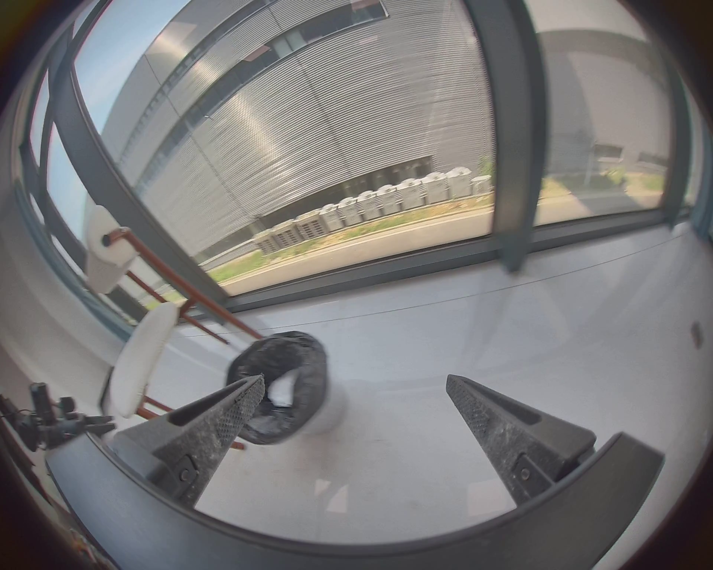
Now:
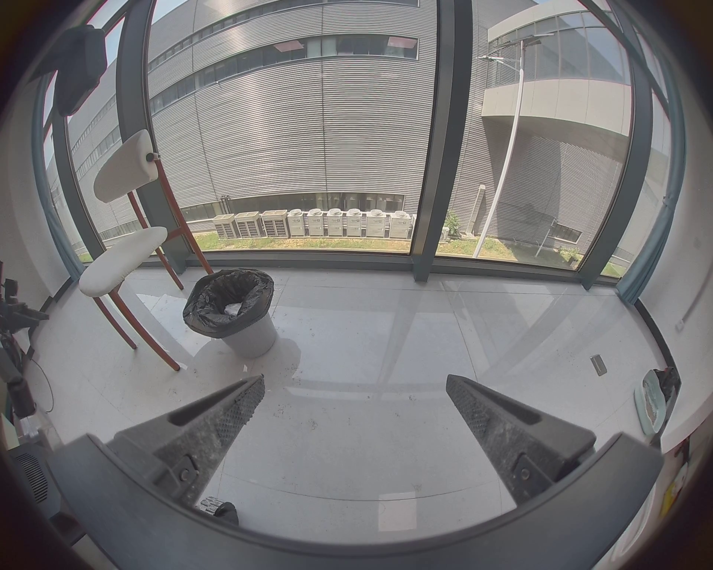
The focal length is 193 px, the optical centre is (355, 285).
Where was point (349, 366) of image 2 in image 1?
[450, 427]
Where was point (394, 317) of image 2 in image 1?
[495, 338]
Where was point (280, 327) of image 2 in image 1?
[349, 381]
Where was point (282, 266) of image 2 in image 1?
[329, 291]
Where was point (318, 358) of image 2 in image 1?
[407, 422]
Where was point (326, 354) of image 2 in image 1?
[417, 415]
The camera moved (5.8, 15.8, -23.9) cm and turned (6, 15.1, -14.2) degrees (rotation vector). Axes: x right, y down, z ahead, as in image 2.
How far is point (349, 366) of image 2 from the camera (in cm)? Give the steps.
Same point in image 1: (450, 427)
Lens distortion: too large to triangulate
Estimated depth ≈ 62.0 cm
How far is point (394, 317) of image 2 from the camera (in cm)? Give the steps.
Same point in image 1: (495, 338)
Lens distortion: too large to triangulate
Estimated depth ≈ 77.6 cm
